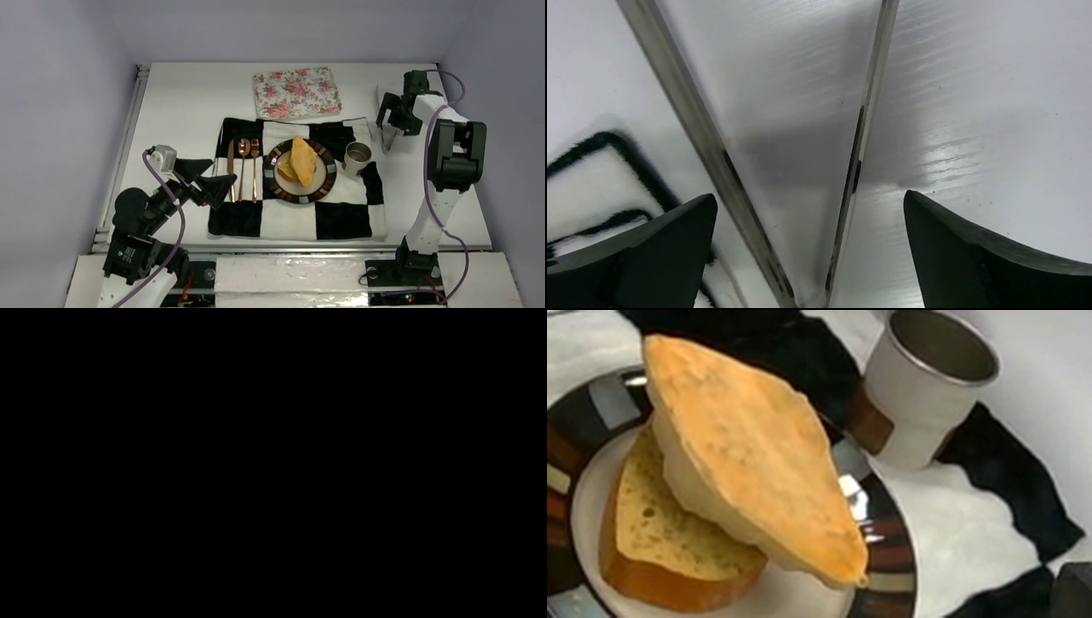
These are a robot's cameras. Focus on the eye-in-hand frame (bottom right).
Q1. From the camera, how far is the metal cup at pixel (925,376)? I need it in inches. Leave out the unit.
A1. 21.0

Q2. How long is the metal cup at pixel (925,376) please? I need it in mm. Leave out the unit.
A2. 104

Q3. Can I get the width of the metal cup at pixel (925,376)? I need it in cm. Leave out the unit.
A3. 7.0

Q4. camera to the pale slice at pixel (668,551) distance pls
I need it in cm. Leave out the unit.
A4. 44.2

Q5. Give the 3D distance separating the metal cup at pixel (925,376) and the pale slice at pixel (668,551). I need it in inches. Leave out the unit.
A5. 7.4

